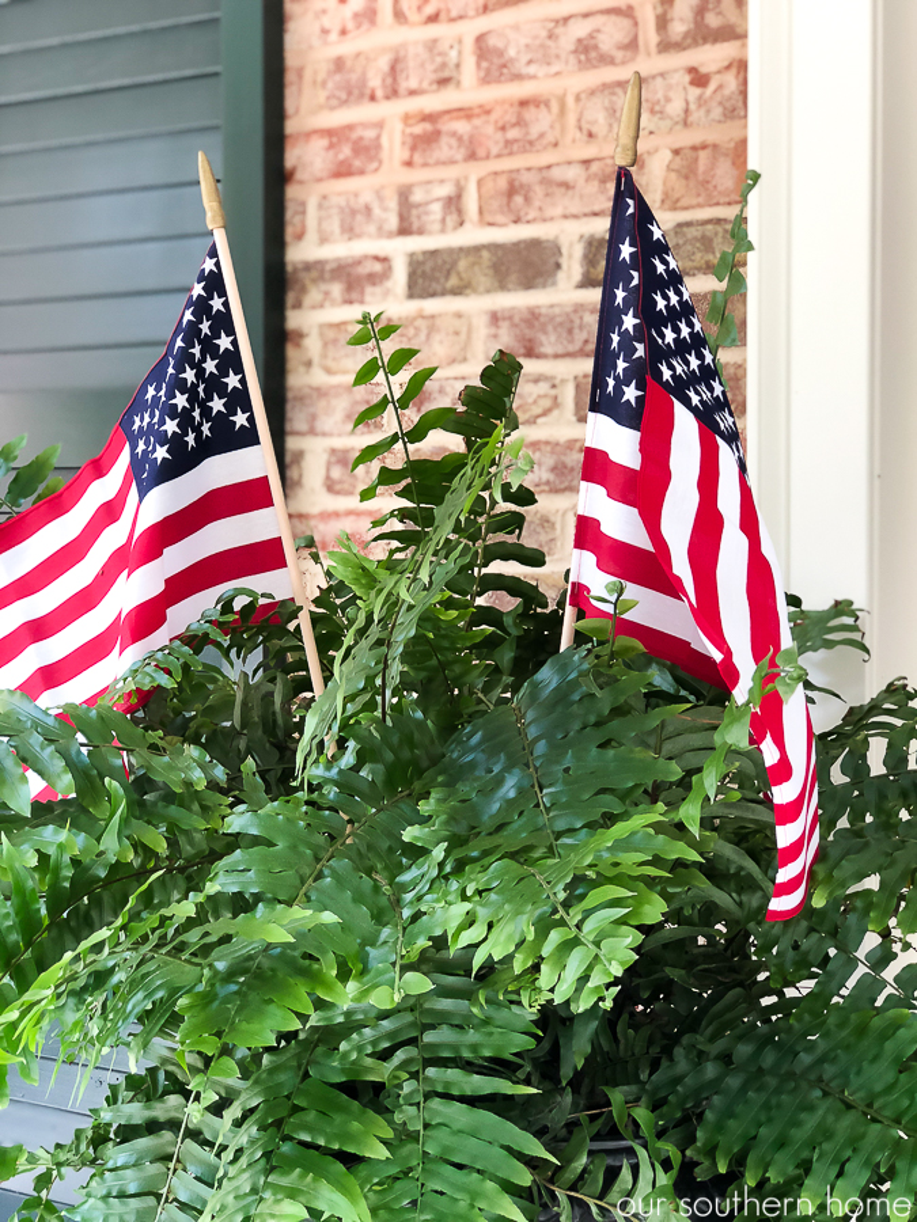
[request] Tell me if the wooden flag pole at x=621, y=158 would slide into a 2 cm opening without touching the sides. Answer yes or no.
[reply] yes
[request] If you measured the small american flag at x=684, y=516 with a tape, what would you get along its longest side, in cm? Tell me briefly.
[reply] Best guess, 49.4 cm.
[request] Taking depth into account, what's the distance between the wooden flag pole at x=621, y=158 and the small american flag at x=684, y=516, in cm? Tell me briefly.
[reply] It's about 26.5 cm.
